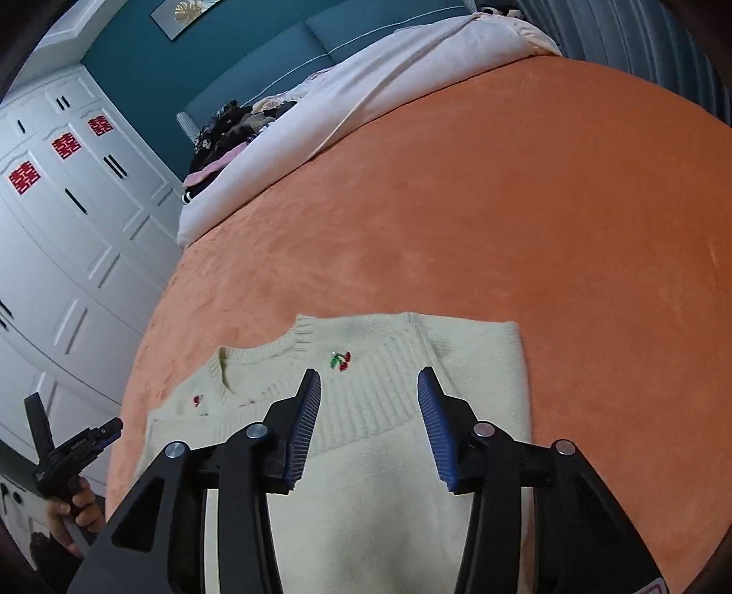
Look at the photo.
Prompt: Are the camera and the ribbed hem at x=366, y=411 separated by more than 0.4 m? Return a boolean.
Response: False

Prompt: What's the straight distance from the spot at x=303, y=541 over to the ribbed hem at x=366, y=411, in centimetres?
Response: 11.7

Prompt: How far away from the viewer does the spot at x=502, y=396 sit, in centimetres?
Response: 16.5

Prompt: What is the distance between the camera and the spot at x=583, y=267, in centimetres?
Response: 18.7

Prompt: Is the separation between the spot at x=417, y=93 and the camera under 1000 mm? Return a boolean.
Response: True

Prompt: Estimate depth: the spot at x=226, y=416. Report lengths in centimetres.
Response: 27.0

